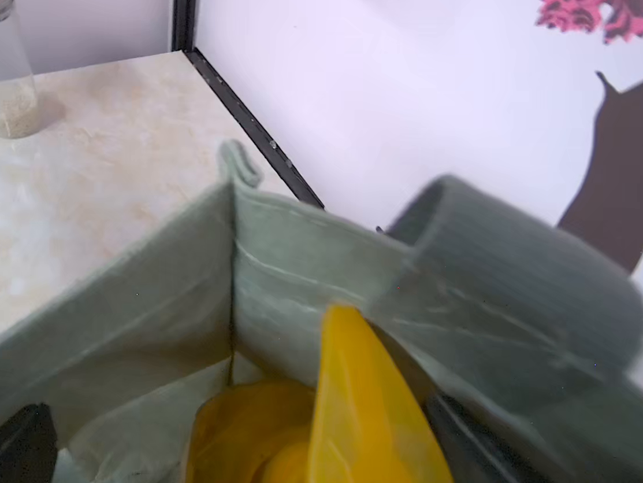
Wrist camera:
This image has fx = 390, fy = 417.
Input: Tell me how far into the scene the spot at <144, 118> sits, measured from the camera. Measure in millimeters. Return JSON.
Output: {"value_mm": 477}
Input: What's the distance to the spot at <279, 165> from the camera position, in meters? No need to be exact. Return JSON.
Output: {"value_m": 0.52}
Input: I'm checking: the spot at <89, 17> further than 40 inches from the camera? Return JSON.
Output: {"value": false}
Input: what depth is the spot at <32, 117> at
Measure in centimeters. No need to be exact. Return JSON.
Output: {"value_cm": 39}
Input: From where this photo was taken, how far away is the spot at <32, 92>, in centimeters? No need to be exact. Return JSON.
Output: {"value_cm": 38}
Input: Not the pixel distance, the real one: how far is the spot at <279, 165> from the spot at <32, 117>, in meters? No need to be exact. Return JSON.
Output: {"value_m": 0.31}
